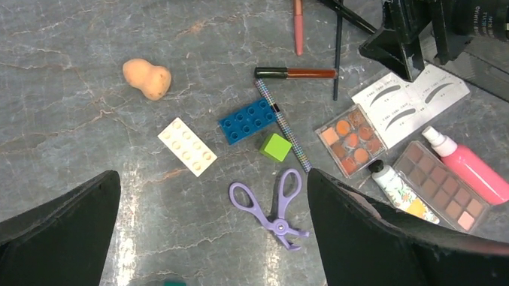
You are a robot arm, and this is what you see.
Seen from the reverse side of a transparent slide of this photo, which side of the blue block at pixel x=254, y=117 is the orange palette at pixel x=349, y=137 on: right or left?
left

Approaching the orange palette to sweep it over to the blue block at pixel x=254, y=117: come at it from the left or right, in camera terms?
right

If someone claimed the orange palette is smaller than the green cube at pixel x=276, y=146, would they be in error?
yes

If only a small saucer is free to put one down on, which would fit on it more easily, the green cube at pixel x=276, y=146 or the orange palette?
the green cube

